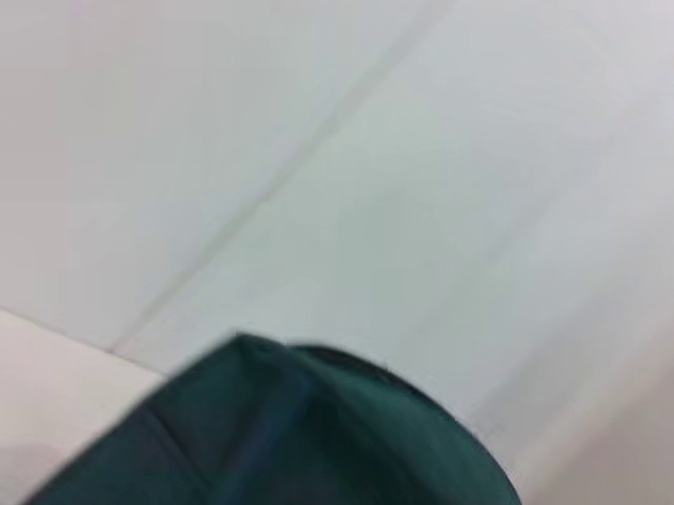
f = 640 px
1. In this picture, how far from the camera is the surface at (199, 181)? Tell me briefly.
Approximately 537 millimeters.
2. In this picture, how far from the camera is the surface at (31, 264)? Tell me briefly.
Approximately 495 millimeters.
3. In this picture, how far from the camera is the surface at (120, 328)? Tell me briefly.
Approximately 582 millimeters.
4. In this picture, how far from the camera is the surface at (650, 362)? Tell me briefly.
Approximately 1601 millimeters.
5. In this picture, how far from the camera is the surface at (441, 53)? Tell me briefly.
Approximately 608 millimeters.
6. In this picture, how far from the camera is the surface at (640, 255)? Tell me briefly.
Approximately 1156 millimeters.
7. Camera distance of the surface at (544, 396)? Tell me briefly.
Maybe 1323 millimeters.
